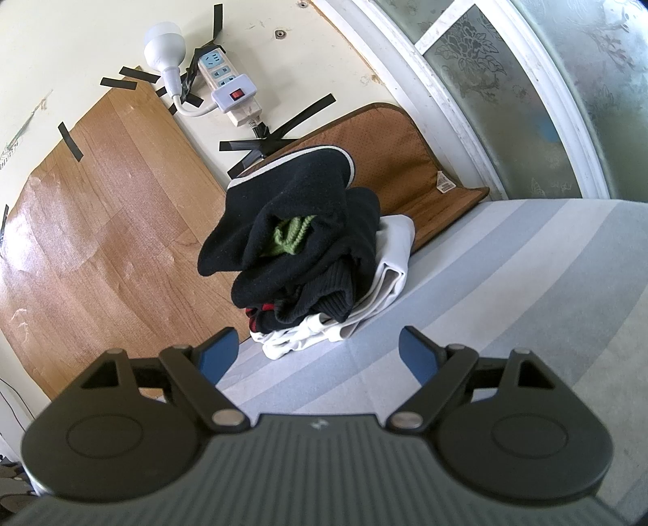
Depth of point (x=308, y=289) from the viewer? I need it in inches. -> 11.6
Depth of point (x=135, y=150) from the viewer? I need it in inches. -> 17.3
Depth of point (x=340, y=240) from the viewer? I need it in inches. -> 11.3
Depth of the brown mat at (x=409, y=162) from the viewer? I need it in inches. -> 18.3
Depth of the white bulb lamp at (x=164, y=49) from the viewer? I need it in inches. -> 14.0
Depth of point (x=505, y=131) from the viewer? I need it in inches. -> 15.6
